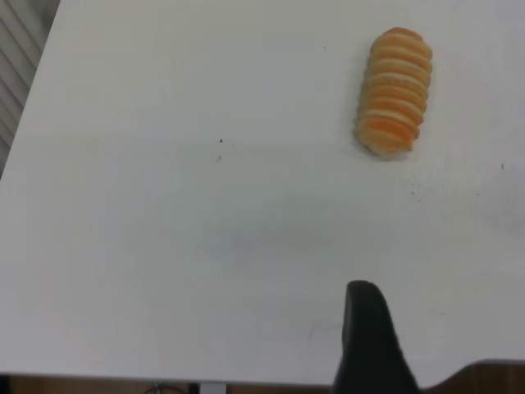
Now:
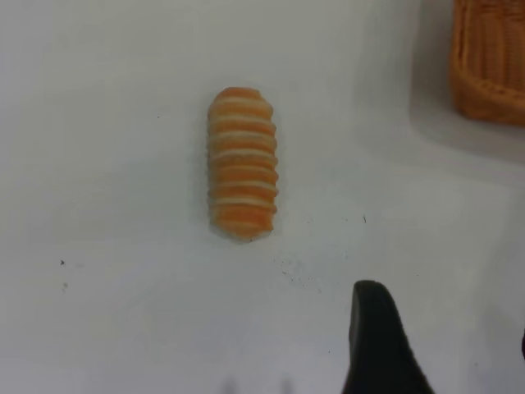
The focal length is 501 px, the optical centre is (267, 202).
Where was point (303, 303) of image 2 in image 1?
[426, 222]
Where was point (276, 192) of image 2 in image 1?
[422, 120]
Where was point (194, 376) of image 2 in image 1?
[315, 253]
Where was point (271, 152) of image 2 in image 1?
[425, 85]
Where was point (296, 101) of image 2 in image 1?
[453, 58]
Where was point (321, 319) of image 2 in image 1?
[440, 239]
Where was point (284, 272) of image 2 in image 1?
[412, 193]
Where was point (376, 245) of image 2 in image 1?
[507, 190]
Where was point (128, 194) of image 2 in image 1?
[288, 104]
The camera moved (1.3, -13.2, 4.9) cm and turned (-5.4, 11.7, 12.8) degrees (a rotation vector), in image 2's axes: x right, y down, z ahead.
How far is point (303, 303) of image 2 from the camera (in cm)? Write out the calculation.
Same point in image 1: (426, 222)
Lens distortion: small
With the camera's turn undone = (426, 222) rotated by (5.4, -11.7, -12.8) degrees = (315, 152)
Disparity in y = 152 − 303 = -151 px
Pixels from centre = 152 − 202 = -50 px
Depth = (focal length × move down − pixels from centre × move ahead) / disparity = (501 × (-13.2) − (-50) × 4.9) / (-151) = (-6613.2 − (-245)) / (-151) = -6368.2 / (-151) = 42.2 cm
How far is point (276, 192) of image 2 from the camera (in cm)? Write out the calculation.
Same point in image 1: (422, 120)
Lens distortion: small
With the camera's turn undone = (422, 120) rotated by (5.4, -11.7, -12.8) degrees = (292, 54)
Disparity in y = 54 − 192 = -138 px
Pixels from centre = 54 − 202 = -148 px
Depth = (focal length × move down − pixels from centre × move ahead) / disparity = (501 × (-13.2) − (-148) × 4.9) / (-138) = (-6613.2 − (-725.2)) / (-138) = -5888 / (-138) = 42.7 cm
